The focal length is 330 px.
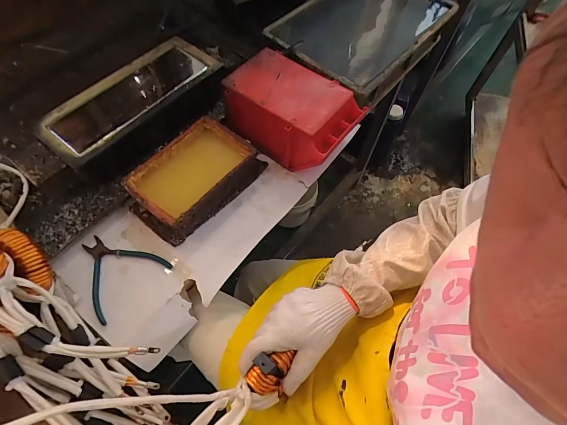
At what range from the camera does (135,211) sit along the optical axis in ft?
1.92

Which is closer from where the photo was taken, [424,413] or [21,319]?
[424,413]

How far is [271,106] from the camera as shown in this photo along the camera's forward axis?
0.57 m

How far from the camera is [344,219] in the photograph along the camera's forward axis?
58.95 inches

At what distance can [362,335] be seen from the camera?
44.1 centimetres

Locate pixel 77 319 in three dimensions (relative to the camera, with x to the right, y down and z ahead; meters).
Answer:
(-0.308, 0.159, 0.496)

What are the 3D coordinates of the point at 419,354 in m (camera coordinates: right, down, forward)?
(0.109, 0.114, 0.266)

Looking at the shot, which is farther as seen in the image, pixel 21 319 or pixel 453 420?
pixel 21 319

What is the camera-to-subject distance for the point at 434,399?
0.24m

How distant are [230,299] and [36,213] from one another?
376mm

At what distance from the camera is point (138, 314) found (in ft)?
1.69

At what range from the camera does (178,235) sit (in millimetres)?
564

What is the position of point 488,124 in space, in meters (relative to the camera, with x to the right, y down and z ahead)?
(1.056, -0.455, 1.709)

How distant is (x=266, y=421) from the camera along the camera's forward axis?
447mm

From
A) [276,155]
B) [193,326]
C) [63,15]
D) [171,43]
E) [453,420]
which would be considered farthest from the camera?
[63,15]

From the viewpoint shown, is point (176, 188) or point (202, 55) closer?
point (176, 188)

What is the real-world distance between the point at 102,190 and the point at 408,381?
1.910 feet

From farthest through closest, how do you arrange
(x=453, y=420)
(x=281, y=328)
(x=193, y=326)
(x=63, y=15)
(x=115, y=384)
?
1. (x=63, y=15)
2. (x=193, y=326)
3. (x=115, y=384)
4. (x=281, y=328)
5. (x=453, y=420)

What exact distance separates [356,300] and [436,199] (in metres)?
0.18

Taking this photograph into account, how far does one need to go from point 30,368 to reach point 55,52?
2.479 feet

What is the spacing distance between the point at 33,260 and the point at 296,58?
0.63 meters

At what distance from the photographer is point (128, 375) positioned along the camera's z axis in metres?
0.48

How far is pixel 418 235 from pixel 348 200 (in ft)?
3.79
